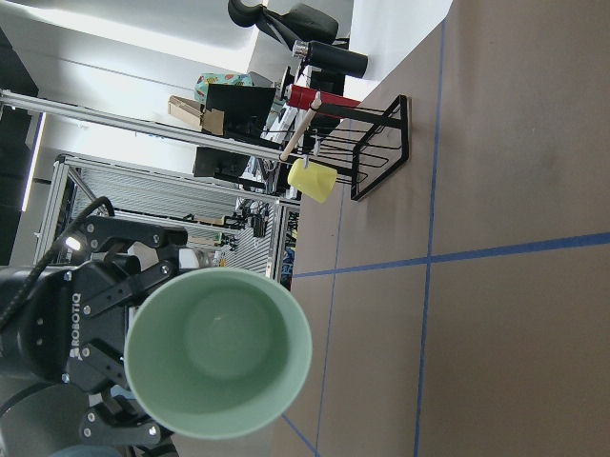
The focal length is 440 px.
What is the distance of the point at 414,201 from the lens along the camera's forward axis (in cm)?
72.3

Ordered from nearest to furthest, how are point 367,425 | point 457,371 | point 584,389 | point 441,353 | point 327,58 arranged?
point 584,389 < point 457,371 < point 441,353 < point 367,425 < point 327,58

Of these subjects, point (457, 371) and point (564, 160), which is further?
point (457, 371)

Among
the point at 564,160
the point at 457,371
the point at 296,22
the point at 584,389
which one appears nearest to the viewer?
the point at 584,389

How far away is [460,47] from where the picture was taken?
2.157 ft

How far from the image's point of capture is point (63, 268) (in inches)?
11.42

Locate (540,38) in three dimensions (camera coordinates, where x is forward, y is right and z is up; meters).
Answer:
(0.497, 0.267, 0.214)

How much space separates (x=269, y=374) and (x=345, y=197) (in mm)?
835

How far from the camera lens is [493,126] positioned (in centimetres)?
55.5

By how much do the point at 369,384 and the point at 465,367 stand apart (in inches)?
10.84

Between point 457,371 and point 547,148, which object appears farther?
point 457,371

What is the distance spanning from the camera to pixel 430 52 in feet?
2.454

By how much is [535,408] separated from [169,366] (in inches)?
14.55

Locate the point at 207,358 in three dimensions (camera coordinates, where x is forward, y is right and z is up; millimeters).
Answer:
(252, -56, -76)

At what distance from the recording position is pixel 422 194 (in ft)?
2.292

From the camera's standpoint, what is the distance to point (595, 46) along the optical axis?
0.423 meters

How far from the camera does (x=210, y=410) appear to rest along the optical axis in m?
0.218

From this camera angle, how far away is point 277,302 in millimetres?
223

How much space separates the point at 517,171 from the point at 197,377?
1.386 ft

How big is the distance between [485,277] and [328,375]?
54.5cm

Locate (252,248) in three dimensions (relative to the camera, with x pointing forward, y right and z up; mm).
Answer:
(2451, -296, -123)

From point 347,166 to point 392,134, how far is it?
24.4 cm

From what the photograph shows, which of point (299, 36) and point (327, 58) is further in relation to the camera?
point (299, 36)
